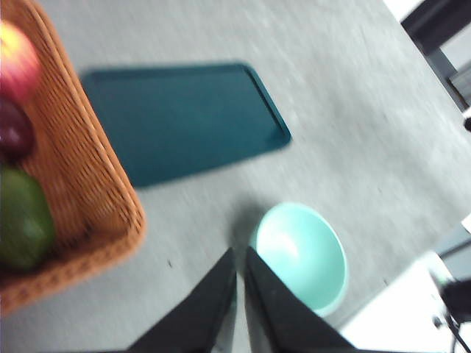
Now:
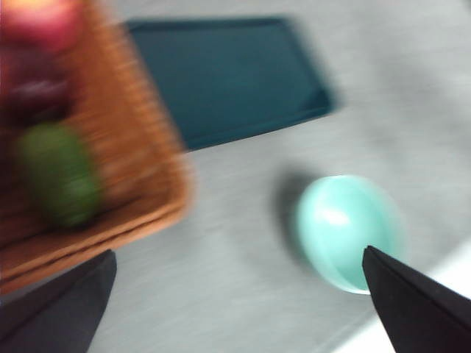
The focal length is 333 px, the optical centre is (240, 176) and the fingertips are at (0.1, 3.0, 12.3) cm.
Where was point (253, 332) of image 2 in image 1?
out of view
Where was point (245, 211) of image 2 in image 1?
[203, 243]
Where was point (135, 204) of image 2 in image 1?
[87, 242]
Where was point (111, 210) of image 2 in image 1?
[62, 249]
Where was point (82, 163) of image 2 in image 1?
[40, 204]
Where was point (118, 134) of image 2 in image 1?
[75, 175]
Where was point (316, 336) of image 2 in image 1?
out of view
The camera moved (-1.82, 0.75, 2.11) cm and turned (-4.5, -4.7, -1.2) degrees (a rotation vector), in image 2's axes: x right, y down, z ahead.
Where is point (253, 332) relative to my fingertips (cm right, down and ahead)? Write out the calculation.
In image 1: out of view, so can't triangulate
Estimated depth ≈ 31.8 cm
Right of the camera = (x - centre x) · depth / focal length = (253 - 240) · 31.8 / 333 = 1.2 cm
Down from the camera = (y - centre y) · depth / focal length = (332 - 176) · 31.8 / 333 = 14.9 cm
From the fingertips = (right, down, depth) - fingertips = (1.2, 14.9, 31.8) - (0.1, 3.0, 12.3) = (1.1, 11.9, 19.5) cm
Between the fingers? no
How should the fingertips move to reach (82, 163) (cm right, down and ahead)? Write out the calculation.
In image 1: (40, 204)
Lens distortion: small
Corrected for the turn = (40, 204) rotated by (4.5, 4.7, 1.2) degrees = (76, 173)
Shift in y = 173 - 163 = 10 px
Pixels from centre = 173 - 176 = -3 px
Depth = (focal length · move down - pixels from centre · move ahead) / shift = (333 · 0.75 - (-3) · 2.11) / 10 = (249.75 - (-6.33)) / 10 = 256.08 / 10 = 25.6 cm
Right of the camera = (x - centre x) · depth / focal length = (82 - 240) · 25.6 / 333 = -12.1 cm
Down from the camera = (y - centre y) · depth / focal length = (163 - 176) · 25.6 / 333 = -1.0 cm
From the fingertips = (right, down, depth) - fingertips = (-12.1, -1.0, 25.6) - (0.1, 3.0, 12.3) = (-12.2, -4.0, 13.3) cm
Between the fingers? no
